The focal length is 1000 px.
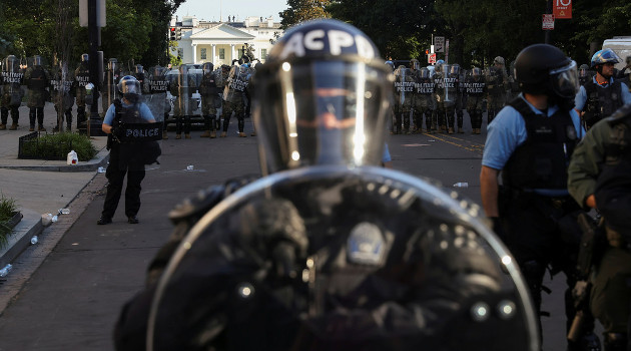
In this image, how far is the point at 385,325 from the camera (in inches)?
84.0

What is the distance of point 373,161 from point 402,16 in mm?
69334

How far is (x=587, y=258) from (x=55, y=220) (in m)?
8.86

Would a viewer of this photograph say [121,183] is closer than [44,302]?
No

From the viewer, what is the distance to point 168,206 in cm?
1362

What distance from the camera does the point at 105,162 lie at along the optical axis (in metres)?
19.8

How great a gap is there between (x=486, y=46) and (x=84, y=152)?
31091 mm

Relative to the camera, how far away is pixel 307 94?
2570 mm

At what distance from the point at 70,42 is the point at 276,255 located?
23.7 metres

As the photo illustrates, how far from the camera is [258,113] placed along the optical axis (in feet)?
8.95

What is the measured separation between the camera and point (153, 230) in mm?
11562

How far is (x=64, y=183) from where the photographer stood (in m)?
16.3

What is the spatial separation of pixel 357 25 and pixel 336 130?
76893 millimetres

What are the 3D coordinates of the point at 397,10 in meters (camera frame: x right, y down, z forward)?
(5.73, -11.56, 70.44)

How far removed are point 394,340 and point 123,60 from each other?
5194cm

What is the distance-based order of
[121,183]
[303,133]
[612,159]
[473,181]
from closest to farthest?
[303,133] < [612,159] < [121,183] < [473,181]

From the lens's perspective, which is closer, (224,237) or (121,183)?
(224,237)

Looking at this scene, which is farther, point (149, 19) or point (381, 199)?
point (149, 19)

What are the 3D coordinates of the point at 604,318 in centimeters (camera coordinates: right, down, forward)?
(134, 66, 465)

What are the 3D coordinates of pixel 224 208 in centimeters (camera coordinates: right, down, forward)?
(-20, 7, 217)

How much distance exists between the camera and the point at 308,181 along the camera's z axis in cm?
219

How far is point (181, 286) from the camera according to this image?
2.17 m

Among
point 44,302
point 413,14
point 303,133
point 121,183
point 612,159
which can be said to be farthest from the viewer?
point 413,14
